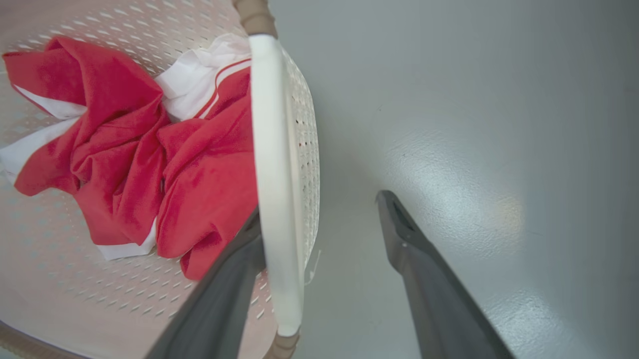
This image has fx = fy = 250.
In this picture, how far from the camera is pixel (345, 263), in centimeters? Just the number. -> 23.0
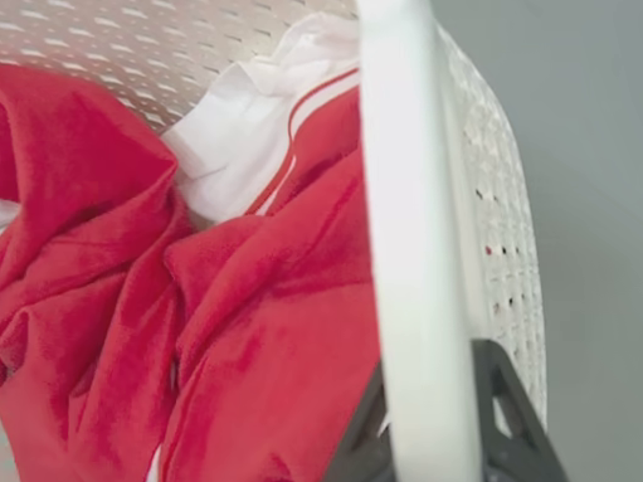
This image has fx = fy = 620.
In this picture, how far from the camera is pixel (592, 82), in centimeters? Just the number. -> 20.4
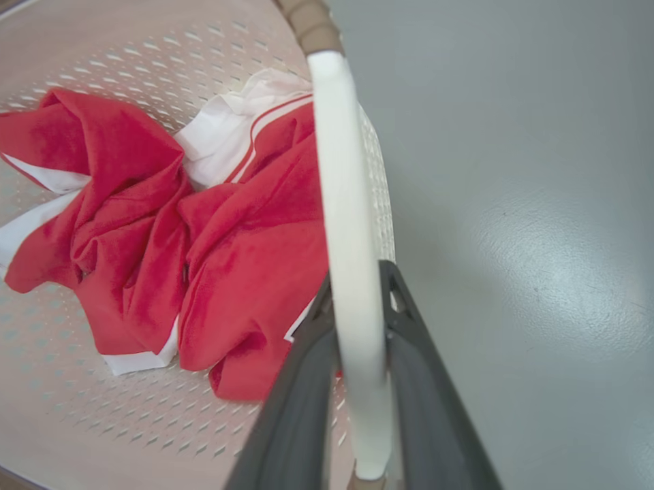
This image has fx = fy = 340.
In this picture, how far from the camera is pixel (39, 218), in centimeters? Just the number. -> 22.3
